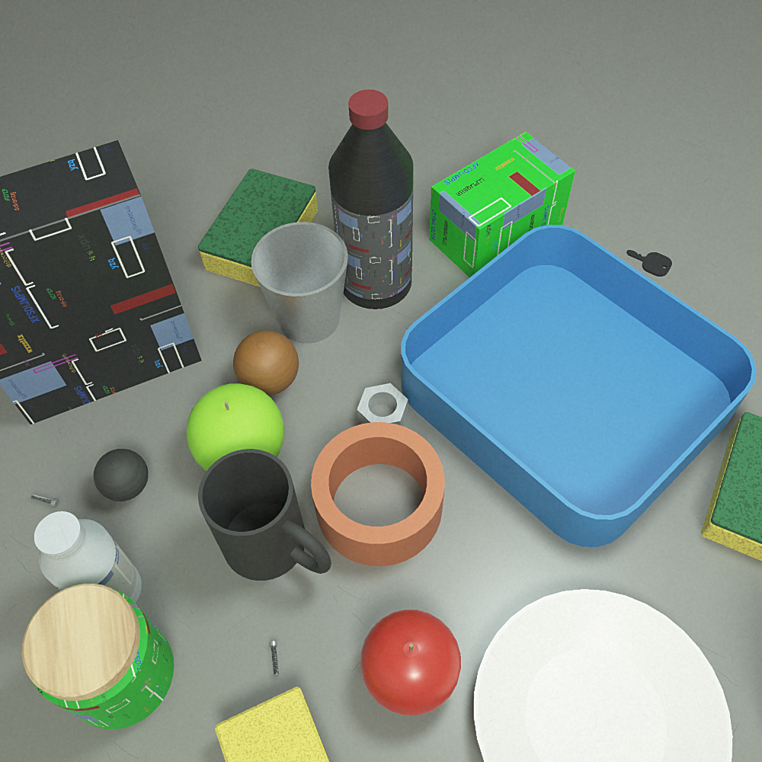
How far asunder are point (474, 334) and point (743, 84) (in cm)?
47.4

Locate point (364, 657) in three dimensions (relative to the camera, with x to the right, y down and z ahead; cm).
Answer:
(-1.1, 19.0, 57.6)

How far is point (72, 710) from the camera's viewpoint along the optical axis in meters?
0.539

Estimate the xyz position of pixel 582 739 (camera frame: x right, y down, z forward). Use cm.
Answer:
(14.1, 25.0, 58.5)

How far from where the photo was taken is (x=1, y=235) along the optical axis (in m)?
0.570

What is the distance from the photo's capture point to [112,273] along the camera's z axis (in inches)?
24.97

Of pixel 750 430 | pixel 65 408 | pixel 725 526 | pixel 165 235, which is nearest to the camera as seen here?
pixel 725 526

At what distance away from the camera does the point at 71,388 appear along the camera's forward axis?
0.718 meters

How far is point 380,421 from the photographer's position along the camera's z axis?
70.6cm

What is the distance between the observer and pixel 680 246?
0.826 m

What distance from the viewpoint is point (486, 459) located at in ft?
2.239

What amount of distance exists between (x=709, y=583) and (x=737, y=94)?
58.1 cm

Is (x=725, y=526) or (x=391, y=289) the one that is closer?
(x=725, y=526)

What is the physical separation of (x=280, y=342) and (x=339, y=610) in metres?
0.226

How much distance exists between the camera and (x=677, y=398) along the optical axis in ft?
2.397

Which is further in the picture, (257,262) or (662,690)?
(257,262)

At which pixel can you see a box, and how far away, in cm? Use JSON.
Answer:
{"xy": [83, 286], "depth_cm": 63.3}

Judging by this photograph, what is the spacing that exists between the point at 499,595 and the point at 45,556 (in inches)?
13.00

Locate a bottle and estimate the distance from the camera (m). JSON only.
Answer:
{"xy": [83, 555], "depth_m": 0.566}
